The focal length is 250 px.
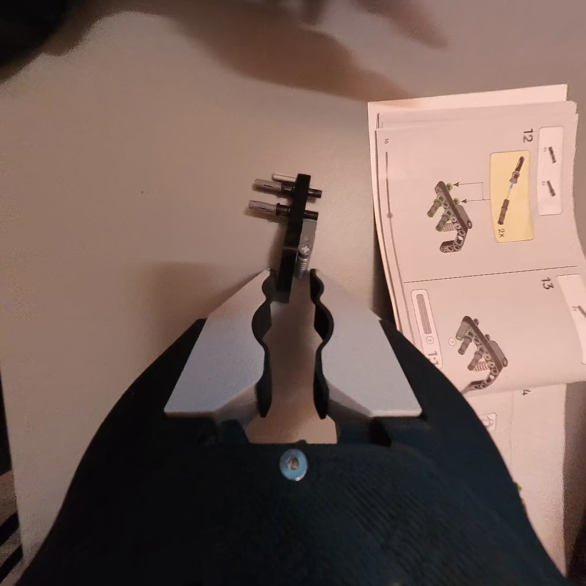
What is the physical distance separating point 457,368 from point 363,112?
16.2 centimetres

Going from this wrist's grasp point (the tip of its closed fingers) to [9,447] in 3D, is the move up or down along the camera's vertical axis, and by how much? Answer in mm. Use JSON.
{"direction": "down", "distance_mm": 119}

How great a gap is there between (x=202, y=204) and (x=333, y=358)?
0.126 metres

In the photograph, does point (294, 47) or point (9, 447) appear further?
point (9, 447)

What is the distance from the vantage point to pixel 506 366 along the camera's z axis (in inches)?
5.66

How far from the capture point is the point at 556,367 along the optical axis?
14.5 cm

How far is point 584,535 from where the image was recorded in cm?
19.8

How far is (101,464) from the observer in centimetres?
5.3

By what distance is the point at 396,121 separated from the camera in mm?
151

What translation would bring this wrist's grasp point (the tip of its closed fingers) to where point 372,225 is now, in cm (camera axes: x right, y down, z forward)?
(5.2, -2.9, 0.7)

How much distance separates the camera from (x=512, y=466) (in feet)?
0.612

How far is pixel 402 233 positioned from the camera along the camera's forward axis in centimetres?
15.7

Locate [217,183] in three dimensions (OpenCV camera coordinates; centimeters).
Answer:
(-4.6, -6.7, 15.0)

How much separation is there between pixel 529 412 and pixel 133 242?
0.977 feet

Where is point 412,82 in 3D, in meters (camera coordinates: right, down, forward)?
(0.072, -0.127, 0.148)

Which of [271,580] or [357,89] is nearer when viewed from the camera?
[271,580]

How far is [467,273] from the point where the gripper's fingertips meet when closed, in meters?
0.109

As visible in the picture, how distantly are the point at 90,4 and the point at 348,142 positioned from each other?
0.521 ft

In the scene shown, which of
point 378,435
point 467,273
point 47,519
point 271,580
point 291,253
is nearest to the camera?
point 271,580

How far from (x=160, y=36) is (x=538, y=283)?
26.6 cm

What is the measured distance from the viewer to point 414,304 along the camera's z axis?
14.8 cm

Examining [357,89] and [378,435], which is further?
[357,89]

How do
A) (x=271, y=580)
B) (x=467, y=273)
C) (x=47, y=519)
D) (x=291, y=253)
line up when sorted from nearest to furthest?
(x=271, y=580)
(x=291, y=253)
(x=467, y=273)
(x=47, y=519)

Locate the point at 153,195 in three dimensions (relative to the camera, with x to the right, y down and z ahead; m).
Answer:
(-0.084, -0.059, 0.149)

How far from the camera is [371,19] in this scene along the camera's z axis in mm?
142

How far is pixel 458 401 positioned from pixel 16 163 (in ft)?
0.792

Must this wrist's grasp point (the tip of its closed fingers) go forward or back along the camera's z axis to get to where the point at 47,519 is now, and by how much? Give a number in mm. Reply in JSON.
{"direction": "forward", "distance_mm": 21}
